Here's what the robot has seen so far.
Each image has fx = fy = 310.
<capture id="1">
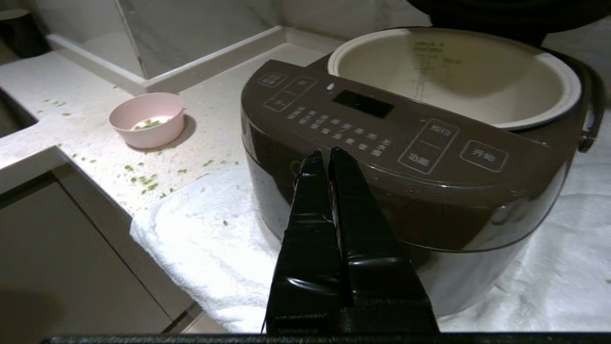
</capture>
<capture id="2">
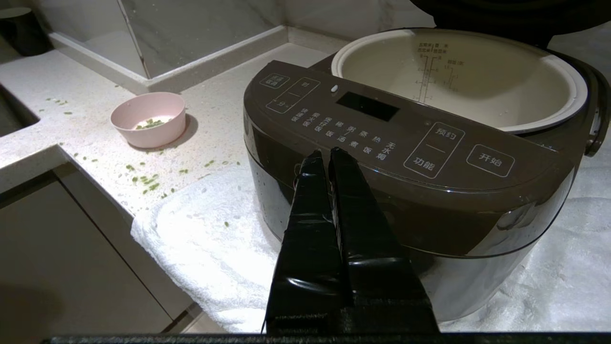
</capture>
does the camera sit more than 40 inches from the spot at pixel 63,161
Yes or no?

No

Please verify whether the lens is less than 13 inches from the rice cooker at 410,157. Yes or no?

Yes

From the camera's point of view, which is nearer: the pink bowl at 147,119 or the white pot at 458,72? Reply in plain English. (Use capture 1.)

The white pot is the nearer one.

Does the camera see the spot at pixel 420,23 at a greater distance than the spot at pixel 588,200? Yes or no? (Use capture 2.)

Yes

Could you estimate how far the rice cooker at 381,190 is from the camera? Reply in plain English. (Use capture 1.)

6.6 inches or so.

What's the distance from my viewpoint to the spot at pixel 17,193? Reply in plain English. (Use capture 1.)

Depth: 20.5 inches.

